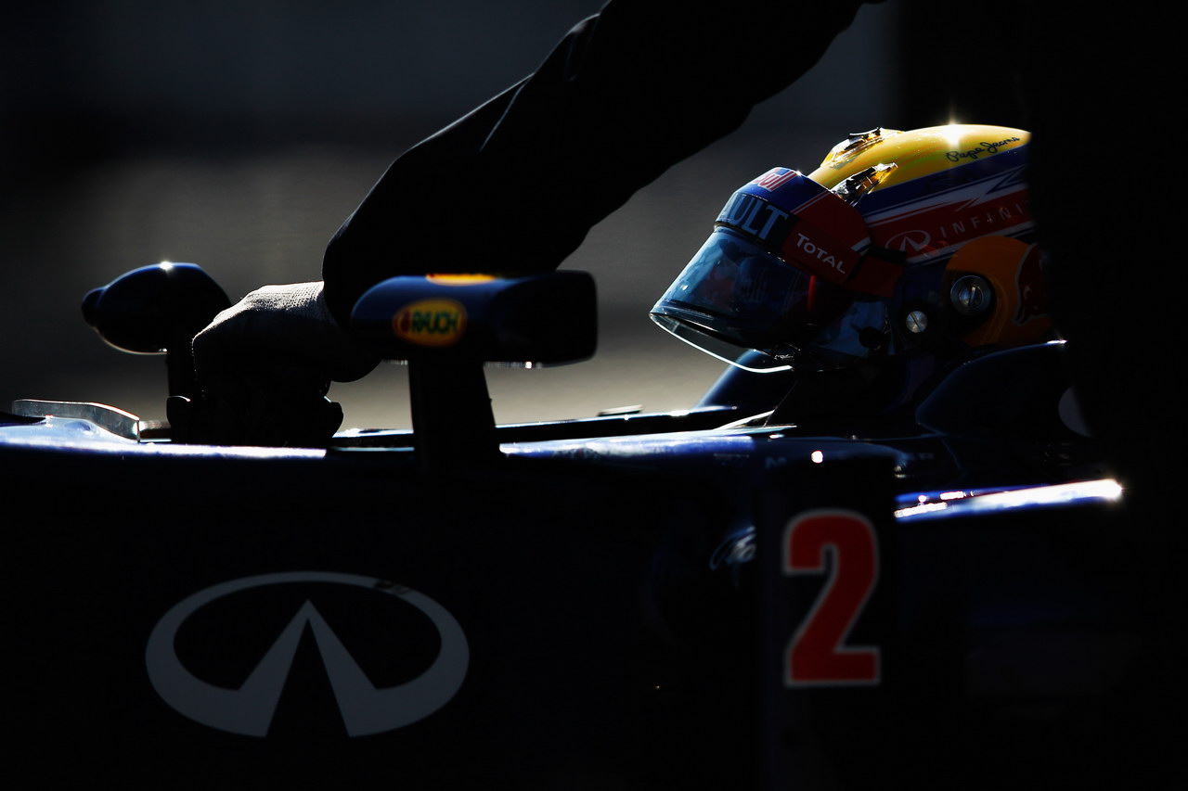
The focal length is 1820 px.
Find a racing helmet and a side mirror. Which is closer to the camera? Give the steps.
Racing helmet: at (869, 257), depth: about 146.7 cm
Side mirror: at (157, 315), depth: about 129.8 cm
Depths: 129.8 < 146.7
Closer: side mirror
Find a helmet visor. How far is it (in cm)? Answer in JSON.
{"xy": [749, 304], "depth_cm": 148.9}
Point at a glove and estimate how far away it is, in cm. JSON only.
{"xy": [270, 372], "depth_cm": 115.7}
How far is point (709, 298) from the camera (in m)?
1.514
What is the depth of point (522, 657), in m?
0.946
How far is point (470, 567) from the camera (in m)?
0.948
